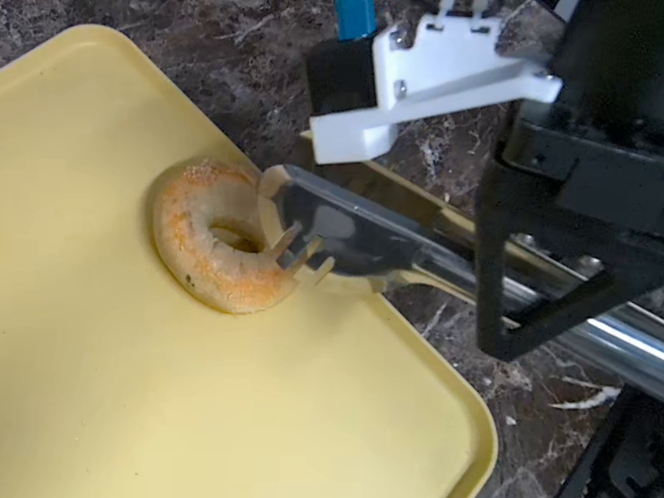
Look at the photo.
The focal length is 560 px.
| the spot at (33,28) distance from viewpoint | 390 mm |
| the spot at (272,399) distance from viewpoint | 337 mm |
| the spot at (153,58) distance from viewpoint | 422 mm |
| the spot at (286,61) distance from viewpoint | 476 mm |
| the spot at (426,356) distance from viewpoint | 385 mm |
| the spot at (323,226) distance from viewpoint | 300 mm |
